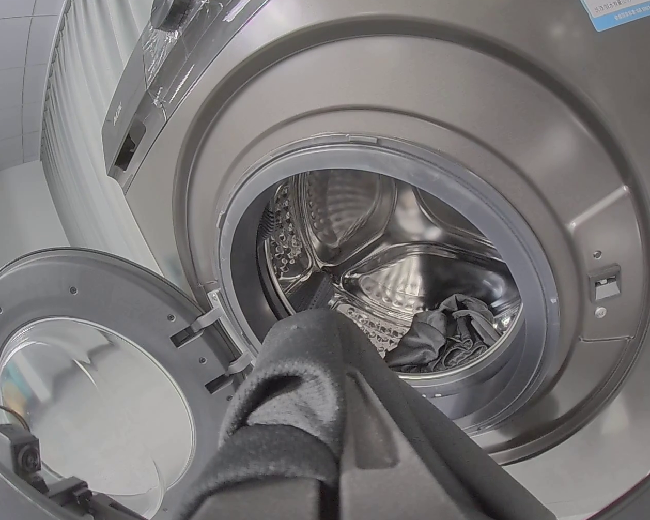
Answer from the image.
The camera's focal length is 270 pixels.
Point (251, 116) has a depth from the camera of one hundred eighty-six millimetres.
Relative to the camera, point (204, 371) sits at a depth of three hundred fourteen millimetres.
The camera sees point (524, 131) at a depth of one hundred ten millimetres.
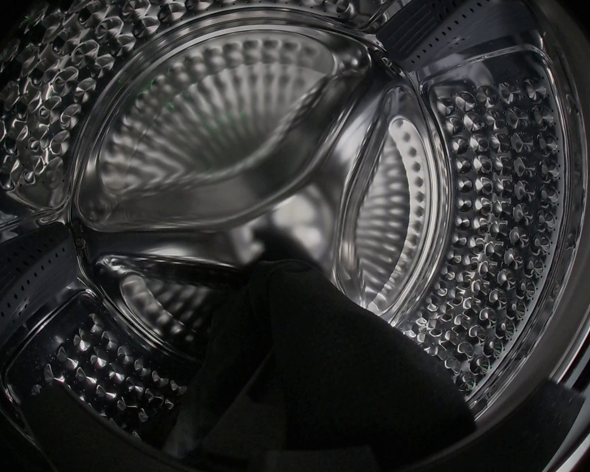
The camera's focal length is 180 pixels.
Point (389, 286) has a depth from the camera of two hundred forty-nine millimetres.
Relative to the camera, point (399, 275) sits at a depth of two hundred forty-seven millimetres.
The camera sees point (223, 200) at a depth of one hundred forty-two millimetres.
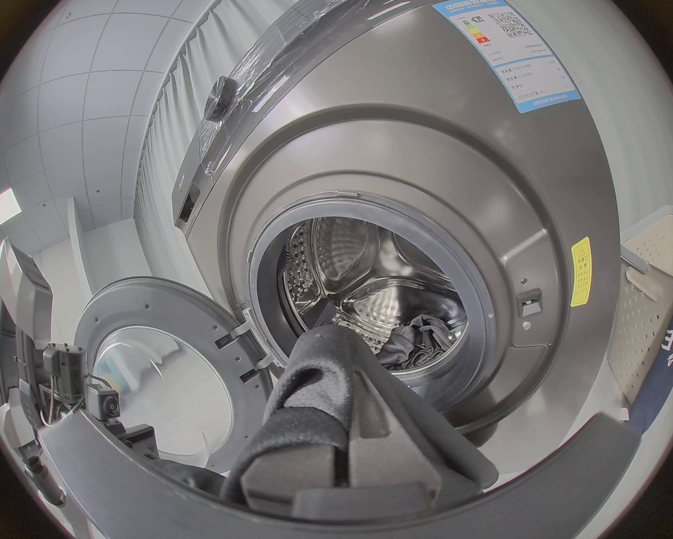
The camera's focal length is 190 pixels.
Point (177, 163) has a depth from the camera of one thousand one hundred ten millimetres.
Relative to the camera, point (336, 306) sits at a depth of five hundred ninety-four millimetres.
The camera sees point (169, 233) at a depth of one thousand five hundred fifty-three millimetres.
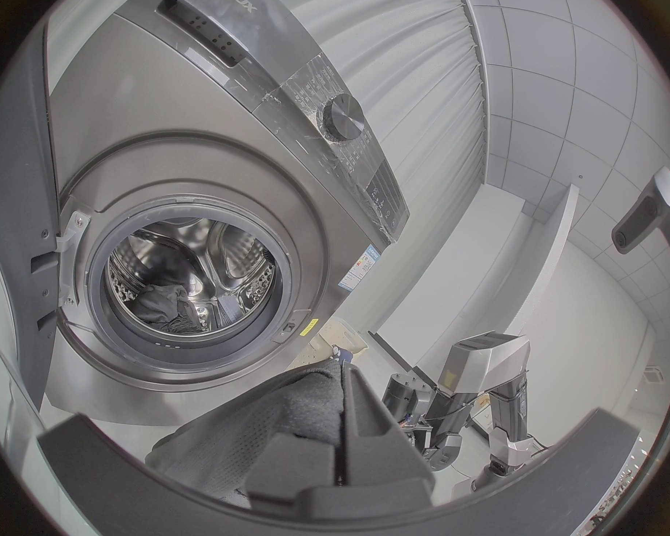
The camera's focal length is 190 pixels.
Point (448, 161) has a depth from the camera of one thousand three hundred sixty millimetres.
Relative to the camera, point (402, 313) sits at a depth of two thousand three hundred seventy-nine millimetres.
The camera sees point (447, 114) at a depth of one thousand twenty-six millimetres.
